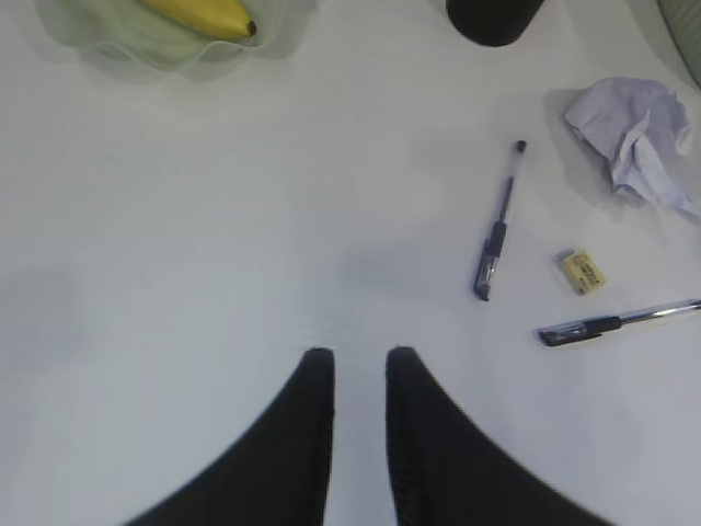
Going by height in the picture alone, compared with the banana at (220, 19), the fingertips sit lower.
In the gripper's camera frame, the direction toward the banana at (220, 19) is up.
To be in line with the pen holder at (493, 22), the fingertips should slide 12 centimetres to the right.
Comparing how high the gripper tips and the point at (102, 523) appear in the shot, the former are higher.
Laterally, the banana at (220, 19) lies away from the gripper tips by 10 centimetres to the left.
